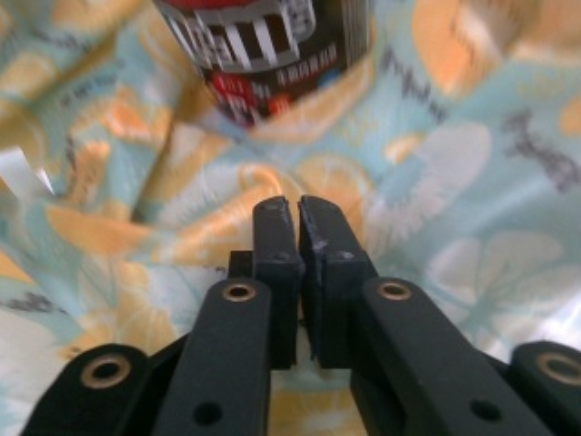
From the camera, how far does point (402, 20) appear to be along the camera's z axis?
0.13 meters

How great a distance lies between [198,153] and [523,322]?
10.5cm

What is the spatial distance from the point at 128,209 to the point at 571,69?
0.14 meters

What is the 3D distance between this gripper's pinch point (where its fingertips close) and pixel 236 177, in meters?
0.03

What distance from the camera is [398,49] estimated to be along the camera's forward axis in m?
0.12

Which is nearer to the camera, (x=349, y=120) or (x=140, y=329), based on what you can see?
(x=140, y=329)

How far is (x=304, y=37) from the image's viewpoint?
108 mm

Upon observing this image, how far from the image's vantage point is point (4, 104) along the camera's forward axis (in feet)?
0.45

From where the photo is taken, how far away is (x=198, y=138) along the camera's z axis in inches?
5.40

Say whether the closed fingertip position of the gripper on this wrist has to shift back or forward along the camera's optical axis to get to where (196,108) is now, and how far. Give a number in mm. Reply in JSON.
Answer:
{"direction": "forward", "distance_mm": 36}

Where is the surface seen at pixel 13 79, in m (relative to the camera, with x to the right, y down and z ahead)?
(-0.102, -0.051, 0.140)

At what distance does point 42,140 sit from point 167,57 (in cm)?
5.7

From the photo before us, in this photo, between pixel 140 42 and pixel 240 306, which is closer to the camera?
pixel 240 306

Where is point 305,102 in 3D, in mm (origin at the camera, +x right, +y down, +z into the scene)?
(5, -37, 128)

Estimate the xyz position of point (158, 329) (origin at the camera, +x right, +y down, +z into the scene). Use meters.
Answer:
(-0.032, 0.027, 0.093)

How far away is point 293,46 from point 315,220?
0.05m

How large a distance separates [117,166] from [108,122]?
0.02 meters

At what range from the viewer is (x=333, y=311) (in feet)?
0.26

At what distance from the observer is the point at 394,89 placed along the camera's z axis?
121 millimetres

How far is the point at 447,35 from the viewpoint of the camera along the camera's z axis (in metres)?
0.12

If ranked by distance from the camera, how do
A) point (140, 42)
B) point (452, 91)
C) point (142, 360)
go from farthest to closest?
point (140, 42) > point (452, 91) > point (142, 360)

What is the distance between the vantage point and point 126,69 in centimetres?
14.3

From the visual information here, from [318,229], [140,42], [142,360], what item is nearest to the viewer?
[142,360]

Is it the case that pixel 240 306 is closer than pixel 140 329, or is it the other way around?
pixel 240 306

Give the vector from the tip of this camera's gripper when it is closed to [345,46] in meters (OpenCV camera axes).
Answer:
(0.014, -0.058, 0.007)

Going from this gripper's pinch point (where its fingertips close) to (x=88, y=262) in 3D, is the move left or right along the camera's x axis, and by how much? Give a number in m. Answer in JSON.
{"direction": "left", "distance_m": 0.066}
